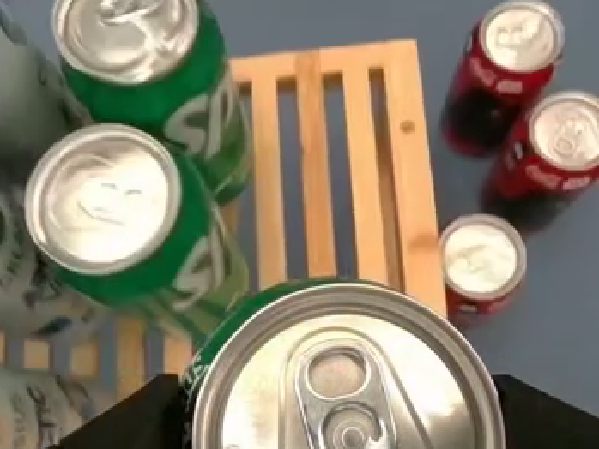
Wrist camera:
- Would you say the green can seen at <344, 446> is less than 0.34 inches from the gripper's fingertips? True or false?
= False.
